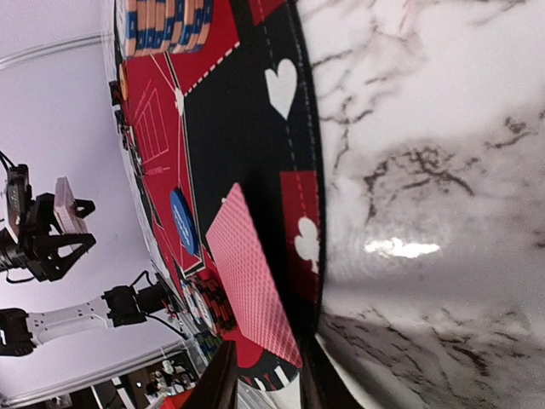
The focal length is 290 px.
Q: How far ahead, along the approach direction, is the blue disc from the gripper fingers?
A: ~110 mm
Q: Tell me whether the blue disc is left or right of the end effector.
A: left
